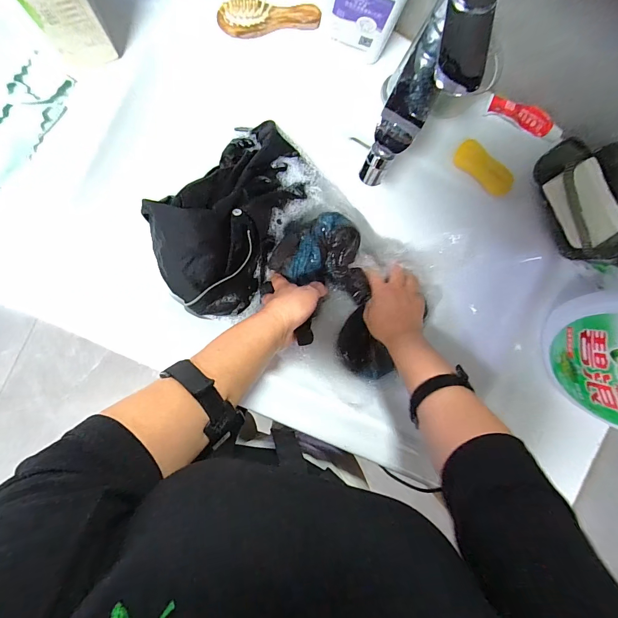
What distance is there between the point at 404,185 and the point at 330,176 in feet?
0.386

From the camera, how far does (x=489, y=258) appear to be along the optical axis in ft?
1.710

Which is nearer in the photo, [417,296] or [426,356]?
[426,356]

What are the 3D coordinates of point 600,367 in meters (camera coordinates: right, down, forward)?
(0.339, 0.069, 0.408)

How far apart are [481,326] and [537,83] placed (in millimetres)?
317

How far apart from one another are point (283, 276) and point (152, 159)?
0.768 ft

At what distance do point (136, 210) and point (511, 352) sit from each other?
0.557 metres

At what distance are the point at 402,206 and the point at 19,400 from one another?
53.41 inches

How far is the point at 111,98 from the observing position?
1.379 feet

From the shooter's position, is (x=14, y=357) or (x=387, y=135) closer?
(x=387, y=135)

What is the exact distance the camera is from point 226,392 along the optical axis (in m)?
0.335

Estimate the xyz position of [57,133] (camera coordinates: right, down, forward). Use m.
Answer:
(-0.292, -0.203, 0.405)

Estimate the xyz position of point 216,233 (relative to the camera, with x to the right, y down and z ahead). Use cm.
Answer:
(-12.0, -9.9, 45.8)

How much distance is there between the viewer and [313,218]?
1.752 ft

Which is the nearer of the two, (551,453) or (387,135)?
(387,135)

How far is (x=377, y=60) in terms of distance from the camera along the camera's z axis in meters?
0.446

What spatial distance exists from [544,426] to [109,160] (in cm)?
68.2

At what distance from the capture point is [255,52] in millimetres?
469

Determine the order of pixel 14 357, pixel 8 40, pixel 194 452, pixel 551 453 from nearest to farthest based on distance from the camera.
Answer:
pixel 194 452 < pixel 8 40 < pixel 551 453 < pixel 14 357

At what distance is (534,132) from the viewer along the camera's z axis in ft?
1.547

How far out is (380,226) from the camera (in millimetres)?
571

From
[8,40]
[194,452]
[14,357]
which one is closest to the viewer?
[194,452]

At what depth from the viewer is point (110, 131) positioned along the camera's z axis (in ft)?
1.394
